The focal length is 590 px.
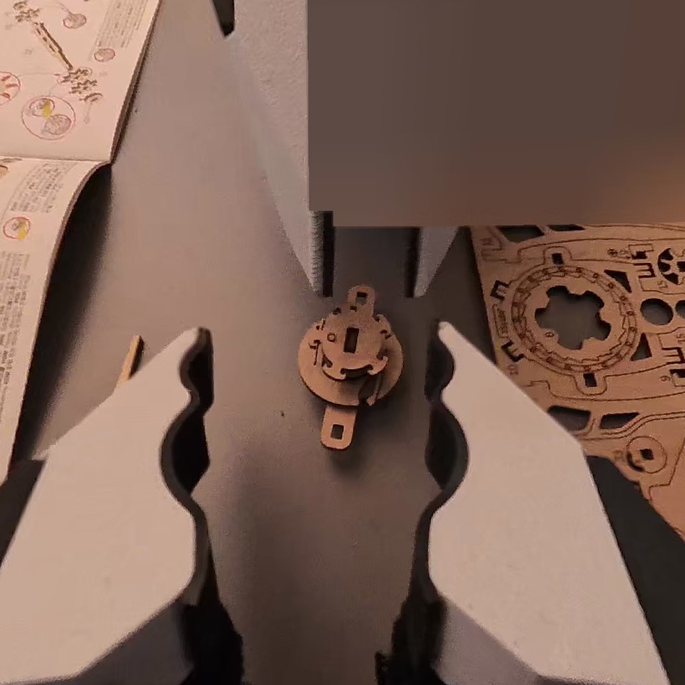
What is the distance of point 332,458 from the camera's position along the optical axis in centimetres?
17.4

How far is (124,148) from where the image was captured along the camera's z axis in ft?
0.763

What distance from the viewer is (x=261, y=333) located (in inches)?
7.64

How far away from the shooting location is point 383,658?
148mm

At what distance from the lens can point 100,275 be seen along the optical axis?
0.670 feet

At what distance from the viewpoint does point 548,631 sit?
0.066 m

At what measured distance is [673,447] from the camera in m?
0.175

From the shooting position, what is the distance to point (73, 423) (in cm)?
17.8
